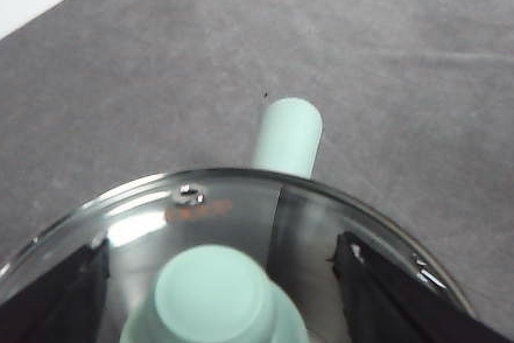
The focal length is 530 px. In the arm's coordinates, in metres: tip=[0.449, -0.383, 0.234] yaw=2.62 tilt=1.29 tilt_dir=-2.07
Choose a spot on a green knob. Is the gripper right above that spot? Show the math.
Green knob: at (213, 310)
Going straight down, the gripper lands at: (230, 276)
Gap right in the picture ≈ -0.004 m
Gap up in the picture ≈ -0.009 m
Picture right, in the arm's axes = (cos(yaw), sin(yaw)) = (cos(2.62), sin(2.62)) = (-0.867, 0.498)
Picture up, in the arm's axes = (-sin(yaw), cos(yaw)) = (-0.498, -0.867)
Move = gap right * picture right + gap up * picture up = -0.004 * (-0.867, 0.498) + (-0.009) * (-0.498, -0.867) = (0.008, 0.006) m
Goal = tip + move = (0.449, -0.383) + (0.008, 0.006) = (0.457, -0.377) m
Length of the move = sqrt(0.008^2 + 0.006^2) = 0.010 m
Lined up (within 0.02 m)? 0.010 < 0.02, so yes
